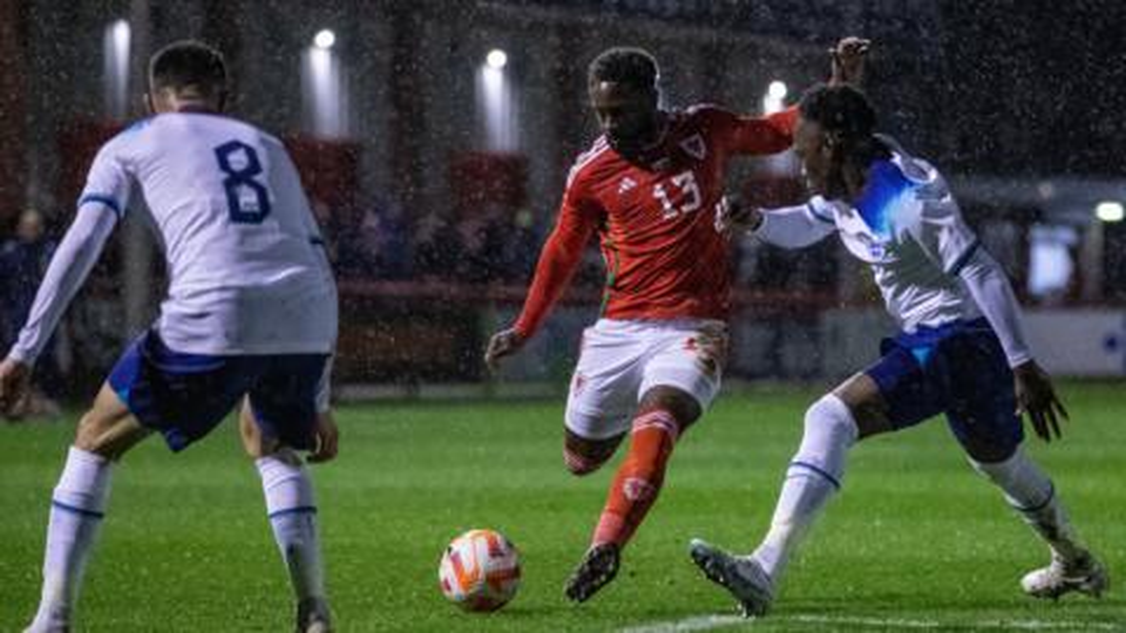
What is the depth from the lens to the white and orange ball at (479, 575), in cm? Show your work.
Opposite edges: (437, 570), (522, 570)
Real span across the line of sight ≈ 30.6 cm
Span in the image = 522 - 437 = 85 px
Focal length ≈ 4760 px
Distance from the camera = focal length * real span / span in the image = 4760 * 30.6 / 85 = 1713.6 cm
